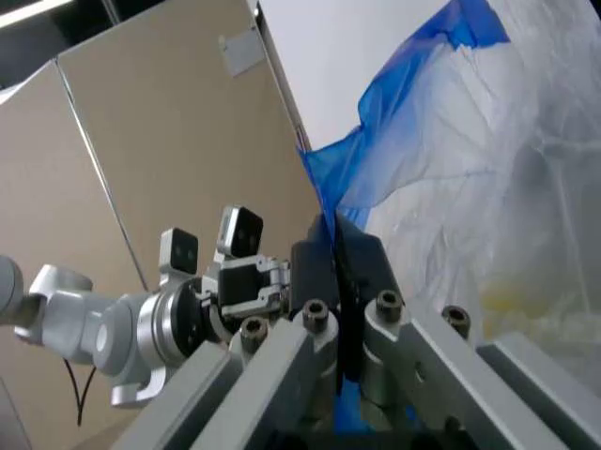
Estimate the camera's range to the spot at pixel (47, 192).
Answer:
I'd say 2.05 m.
nearer the camera? the spot at pixel (61, 40) or the spot at pixel (184, 90)
Answer:
The closer one is the spot at pixel (184, 90).
Quick one: how much further out is the spot at pixel (254, 110) than the spot at pixel (325, 362)?
Answer:
The gap is 2.14 m.
Give me the depth of the spot at pixel (110, 169).
Answer:
I'd estimate 2.07 m.
The spot at pixel (110, 169) is how far from the spot at pixel (254, 110)?
Answer:
Approximately 1.03 m.
